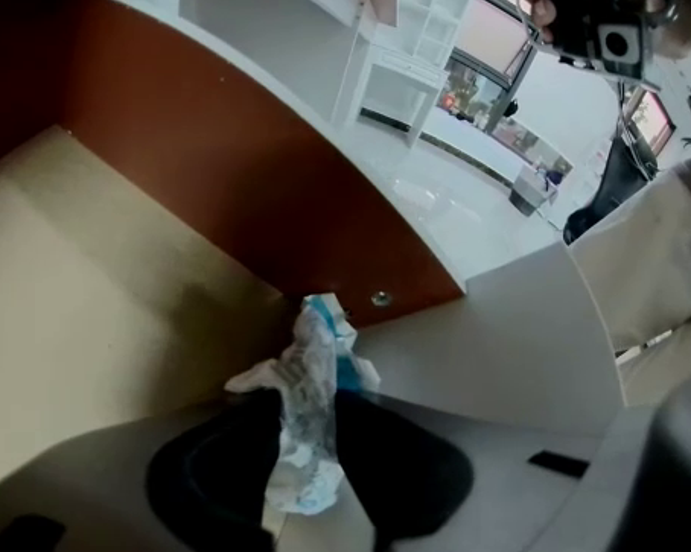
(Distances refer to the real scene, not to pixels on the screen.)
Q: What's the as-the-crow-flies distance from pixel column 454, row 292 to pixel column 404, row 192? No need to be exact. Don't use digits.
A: one hundred forty-five centimetres
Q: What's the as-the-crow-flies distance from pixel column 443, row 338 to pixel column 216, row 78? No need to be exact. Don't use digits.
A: fifteen centimetres
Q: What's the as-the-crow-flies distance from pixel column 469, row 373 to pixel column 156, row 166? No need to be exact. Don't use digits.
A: eighteen centimetres
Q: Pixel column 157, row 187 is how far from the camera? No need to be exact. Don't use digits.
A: ten centimetres
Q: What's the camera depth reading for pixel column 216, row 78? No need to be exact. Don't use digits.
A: six centimetres
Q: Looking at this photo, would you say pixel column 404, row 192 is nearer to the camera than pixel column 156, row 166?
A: no
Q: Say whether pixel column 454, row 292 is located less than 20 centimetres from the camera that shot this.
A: yes
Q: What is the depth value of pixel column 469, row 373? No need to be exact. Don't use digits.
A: nine centimetres
